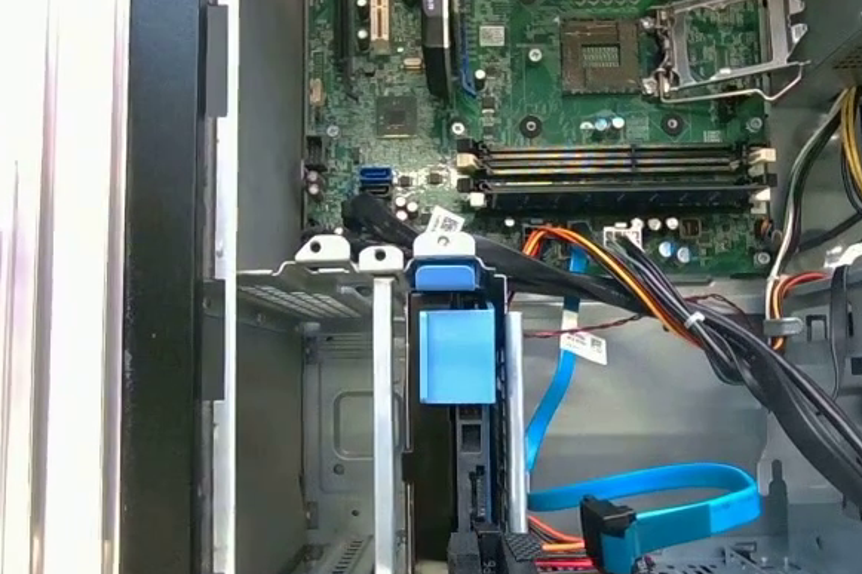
<question>Estimate the smooth blue plastic latch at (459,337)'s real width, not how big it looks in the image.</question>
<answer>21 mm</answer>
<question>Can you tell how far the motherboard is from the camera?</question>
<answer>313 mm</answer>
